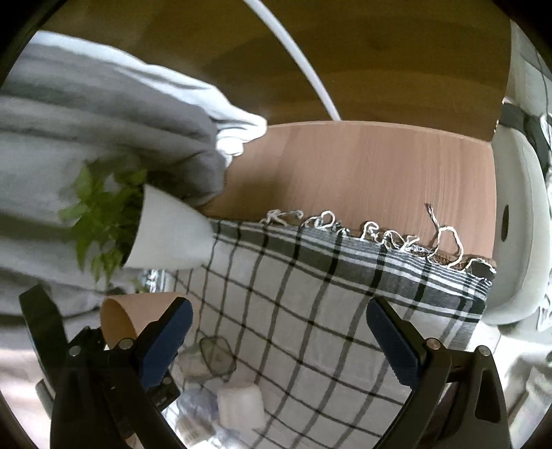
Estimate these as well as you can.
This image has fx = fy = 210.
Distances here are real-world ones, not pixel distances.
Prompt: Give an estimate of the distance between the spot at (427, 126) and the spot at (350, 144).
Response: 12.3 cm.

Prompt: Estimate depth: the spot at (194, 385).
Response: 33.6 cm.

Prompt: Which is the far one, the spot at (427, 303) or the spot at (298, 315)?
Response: The spot at (298, 315).

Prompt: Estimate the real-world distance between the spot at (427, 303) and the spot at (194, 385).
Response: 43.7 cm.

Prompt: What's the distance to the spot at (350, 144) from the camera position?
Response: 27.7 cm.

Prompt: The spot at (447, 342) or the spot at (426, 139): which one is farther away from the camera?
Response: The spot at (426, 139).

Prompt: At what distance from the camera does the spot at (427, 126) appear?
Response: 21.1 cm.

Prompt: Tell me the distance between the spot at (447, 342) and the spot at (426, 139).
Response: 25.4 cm.

